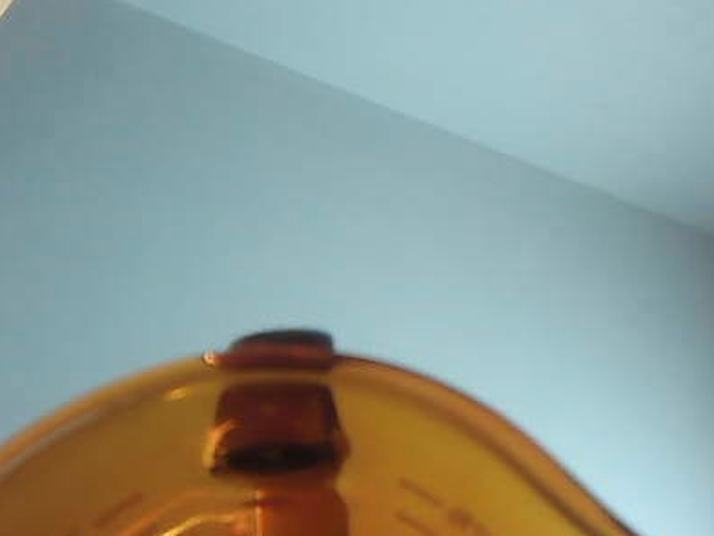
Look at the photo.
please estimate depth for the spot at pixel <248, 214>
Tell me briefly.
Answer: That's 223 cm.
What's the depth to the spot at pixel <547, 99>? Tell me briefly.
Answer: Around 244 cm.
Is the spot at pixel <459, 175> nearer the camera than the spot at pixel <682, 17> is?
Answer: No
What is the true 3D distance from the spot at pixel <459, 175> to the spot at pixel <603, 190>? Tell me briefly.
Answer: The distance is about 50 cm.
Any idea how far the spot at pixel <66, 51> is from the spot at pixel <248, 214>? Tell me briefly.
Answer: Roughly 71 cm.
